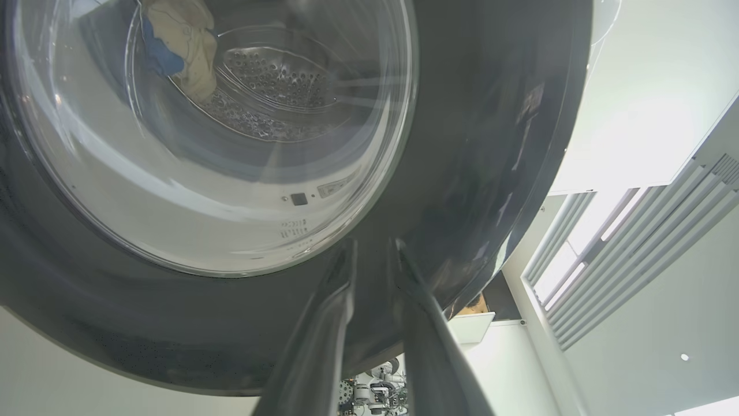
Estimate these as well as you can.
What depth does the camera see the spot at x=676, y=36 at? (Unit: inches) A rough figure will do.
31
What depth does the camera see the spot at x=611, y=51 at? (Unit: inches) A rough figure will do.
33
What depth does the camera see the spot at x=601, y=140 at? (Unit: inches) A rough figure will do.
42
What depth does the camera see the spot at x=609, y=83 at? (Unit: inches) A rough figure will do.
35
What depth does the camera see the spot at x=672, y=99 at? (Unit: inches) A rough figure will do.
37
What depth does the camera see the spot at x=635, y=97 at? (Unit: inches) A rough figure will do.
37
